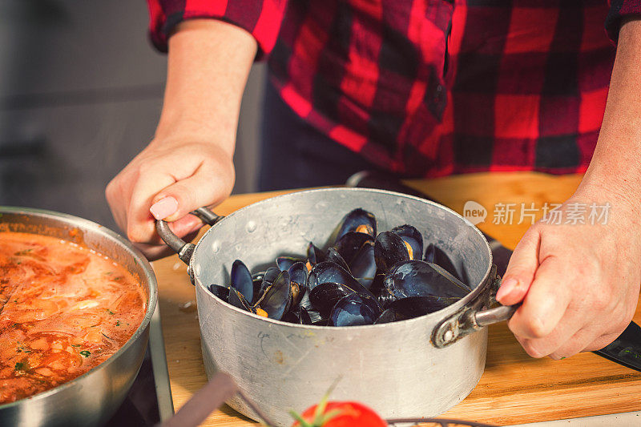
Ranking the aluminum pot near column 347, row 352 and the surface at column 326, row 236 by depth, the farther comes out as the surface at column 326, row 236.
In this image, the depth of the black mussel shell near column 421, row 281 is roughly 69 cm.
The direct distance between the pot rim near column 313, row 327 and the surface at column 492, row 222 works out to 41 cm.
